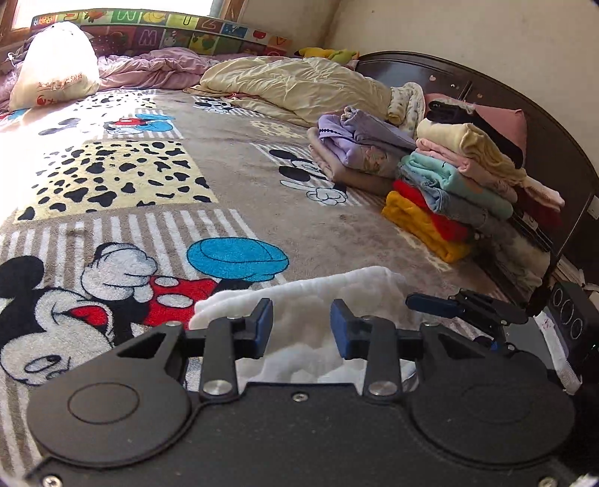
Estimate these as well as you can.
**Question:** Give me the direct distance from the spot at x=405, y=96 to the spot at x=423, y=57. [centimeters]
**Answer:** ~35.6 centimeters

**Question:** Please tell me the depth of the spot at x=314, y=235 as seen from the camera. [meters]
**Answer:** ~0.395 meters

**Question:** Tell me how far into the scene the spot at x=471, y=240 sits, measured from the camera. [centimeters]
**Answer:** ~44.8 centimeters

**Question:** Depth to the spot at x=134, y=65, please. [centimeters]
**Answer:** ~86.8 centimeters

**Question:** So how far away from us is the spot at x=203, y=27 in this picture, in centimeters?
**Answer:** ~118.7 centimeters

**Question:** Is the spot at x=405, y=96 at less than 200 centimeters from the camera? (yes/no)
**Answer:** Yes

